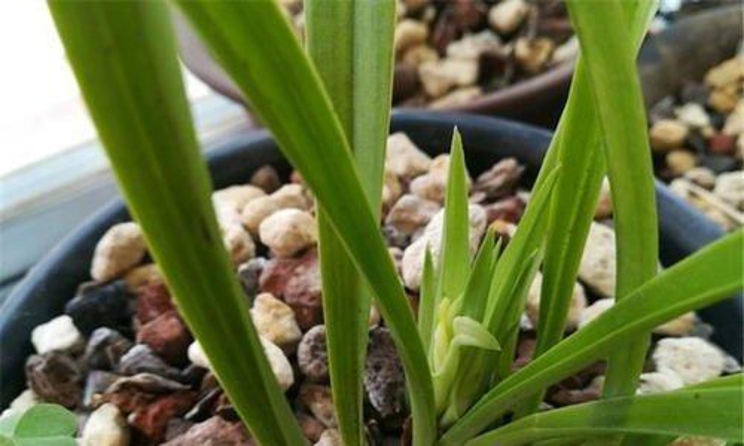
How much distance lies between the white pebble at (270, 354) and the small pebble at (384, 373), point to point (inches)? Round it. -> 1 inch.
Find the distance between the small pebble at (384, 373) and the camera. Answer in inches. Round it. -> 10 inches.
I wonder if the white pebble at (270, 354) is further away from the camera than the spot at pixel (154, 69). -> Yep.
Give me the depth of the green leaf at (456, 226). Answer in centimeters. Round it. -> 23 centimeters.
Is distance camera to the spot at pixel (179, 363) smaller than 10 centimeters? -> Nope.
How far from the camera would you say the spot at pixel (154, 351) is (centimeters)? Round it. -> 27 centimeters.
